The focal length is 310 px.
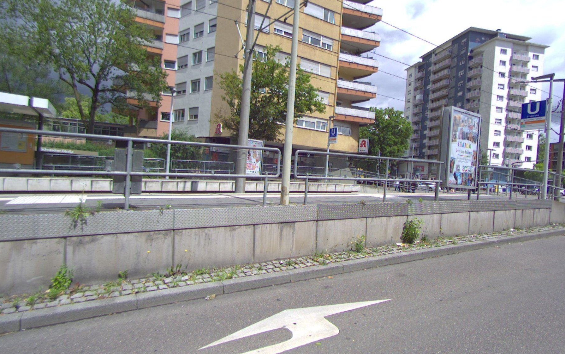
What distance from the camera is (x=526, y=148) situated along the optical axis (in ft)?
260

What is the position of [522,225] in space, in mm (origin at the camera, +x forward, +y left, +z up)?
(9291, -7173, -1391)

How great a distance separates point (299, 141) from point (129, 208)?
28.3 m

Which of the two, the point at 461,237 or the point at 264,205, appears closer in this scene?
the point at 264,205

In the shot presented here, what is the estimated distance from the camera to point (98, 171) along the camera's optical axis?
3789 mm

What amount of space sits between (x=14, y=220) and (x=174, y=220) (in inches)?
65.0

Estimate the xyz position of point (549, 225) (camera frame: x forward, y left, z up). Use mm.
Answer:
(9639, -8272, -1425)

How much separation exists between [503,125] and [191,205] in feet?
306

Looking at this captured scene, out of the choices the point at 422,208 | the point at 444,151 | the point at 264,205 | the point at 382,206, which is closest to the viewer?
the point at 264,205

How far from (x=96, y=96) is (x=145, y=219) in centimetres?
2733

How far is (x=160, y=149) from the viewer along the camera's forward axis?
23.5 m

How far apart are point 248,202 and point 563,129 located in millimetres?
30195

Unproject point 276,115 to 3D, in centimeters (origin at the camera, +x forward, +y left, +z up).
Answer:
(2616, 53, 492)

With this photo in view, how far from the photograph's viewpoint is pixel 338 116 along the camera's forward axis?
110 feet

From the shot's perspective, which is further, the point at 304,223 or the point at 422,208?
the point at 422,208

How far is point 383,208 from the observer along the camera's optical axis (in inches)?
248

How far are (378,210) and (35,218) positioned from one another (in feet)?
17.7

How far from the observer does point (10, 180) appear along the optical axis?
395 inches

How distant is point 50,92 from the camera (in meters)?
30.2

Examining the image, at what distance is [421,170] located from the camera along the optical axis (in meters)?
71.6

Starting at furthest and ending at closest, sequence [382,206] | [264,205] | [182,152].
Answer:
[182,152] > [382,206] > [264,205]

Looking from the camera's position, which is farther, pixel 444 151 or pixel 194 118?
pixel 194 118

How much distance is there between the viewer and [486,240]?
7280 mm
